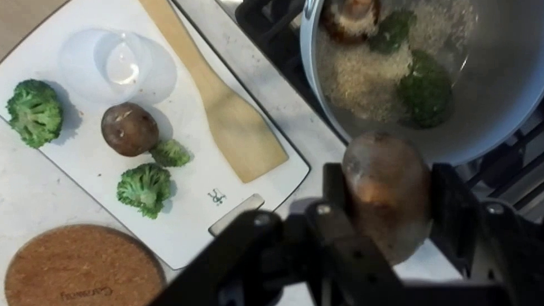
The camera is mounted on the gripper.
Seen from the camera, does reaching the brown mushroom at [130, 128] from its right put the hand between the broccoli floret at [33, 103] and the brown mushroom?
no
Which of the broccoli floret or the brown mushroom would a right-to-left scan of the image pass over second?
the broccoli floret
Which way should the brown disc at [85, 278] slide to reach the nearer side edge of the photo, right or left?
left
Pulling a blind down over this picture from the top, which disappears first: the broccoli floret or the brown disc?
the broccoli floret
Which side of the brown disc would you tap to send it away from the middle of the picture, right or left?
right
